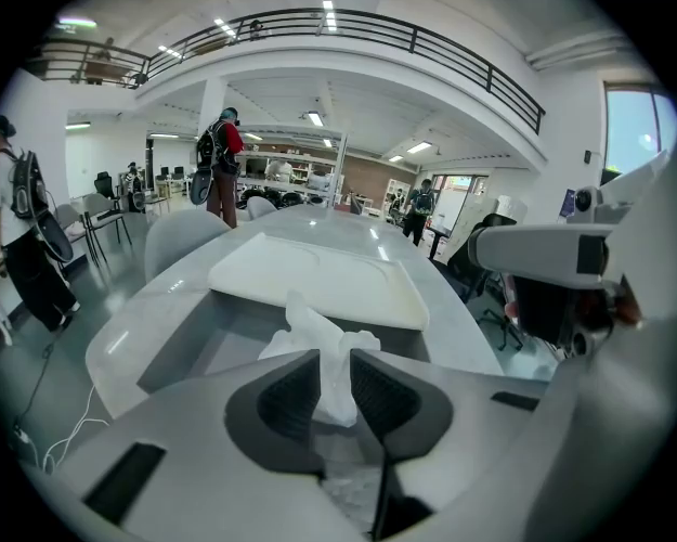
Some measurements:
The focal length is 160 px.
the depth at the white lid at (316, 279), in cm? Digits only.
19.8
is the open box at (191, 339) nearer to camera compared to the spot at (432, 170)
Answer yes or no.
yes
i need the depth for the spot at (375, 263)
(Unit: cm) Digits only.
26.2
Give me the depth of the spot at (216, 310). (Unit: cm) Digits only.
16.1
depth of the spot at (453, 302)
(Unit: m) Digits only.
0.357
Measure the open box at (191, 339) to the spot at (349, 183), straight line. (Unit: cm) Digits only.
562.8
